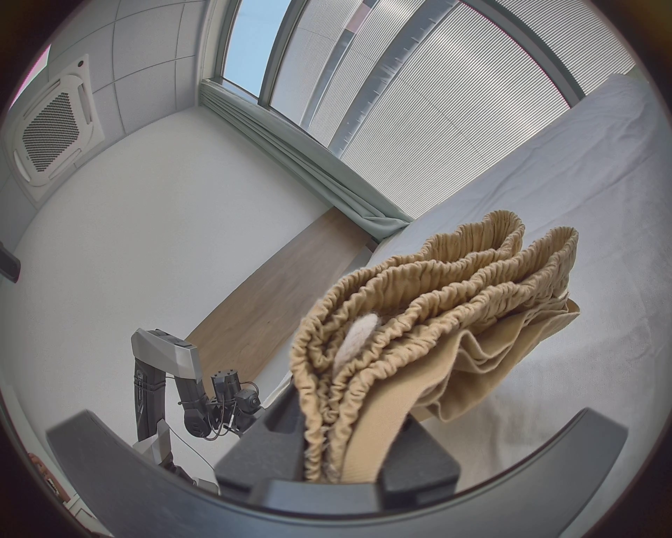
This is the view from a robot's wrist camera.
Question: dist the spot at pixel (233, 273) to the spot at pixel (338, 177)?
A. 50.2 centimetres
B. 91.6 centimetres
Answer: B

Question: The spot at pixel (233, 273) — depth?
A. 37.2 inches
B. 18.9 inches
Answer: A

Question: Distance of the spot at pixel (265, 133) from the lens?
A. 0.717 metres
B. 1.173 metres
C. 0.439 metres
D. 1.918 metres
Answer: B

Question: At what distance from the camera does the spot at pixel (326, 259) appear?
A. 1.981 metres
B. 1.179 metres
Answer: B

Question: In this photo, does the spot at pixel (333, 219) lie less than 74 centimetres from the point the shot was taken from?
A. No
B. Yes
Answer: A

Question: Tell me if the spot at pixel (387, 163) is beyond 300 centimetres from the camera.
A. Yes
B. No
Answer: B

